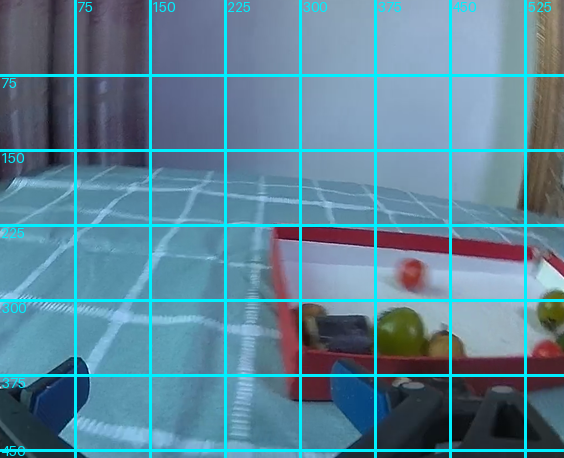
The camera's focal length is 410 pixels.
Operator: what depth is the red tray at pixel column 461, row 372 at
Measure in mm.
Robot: The depth is 198 millimeters.
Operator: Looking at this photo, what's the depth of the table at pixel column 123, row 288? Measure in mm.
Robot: Around 284 millimeters.
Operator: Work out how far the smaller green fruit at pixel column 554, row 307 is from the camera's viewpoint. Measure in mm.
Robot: It's about 289 millimeters away.
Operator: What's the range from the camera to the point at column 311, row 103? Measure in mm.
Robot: About 1168 millimeters.
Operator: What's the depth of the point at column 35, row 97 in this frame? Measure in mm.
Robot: 777 millimeters.
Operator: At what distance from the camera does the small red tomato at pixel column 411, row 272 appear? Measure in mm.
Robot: The depth is 334 millimeters.
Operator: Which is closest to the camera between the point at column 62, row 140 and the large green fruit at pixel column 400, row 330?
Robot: The nearer one is the large green fruit at pixel column 400, row 330.
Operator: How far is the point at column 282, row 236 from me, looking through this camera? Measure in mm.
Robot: Looks like 358 millimeters.
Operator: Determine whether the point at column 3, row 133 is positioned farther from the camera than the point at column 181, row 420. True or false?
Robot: true
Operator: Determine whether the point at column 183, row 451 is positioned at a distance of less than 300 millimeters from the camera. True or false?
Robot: true
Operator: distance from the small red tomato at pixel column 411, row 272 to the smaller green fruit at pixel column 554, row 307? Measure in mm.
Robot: It comes to 134 millimeters.
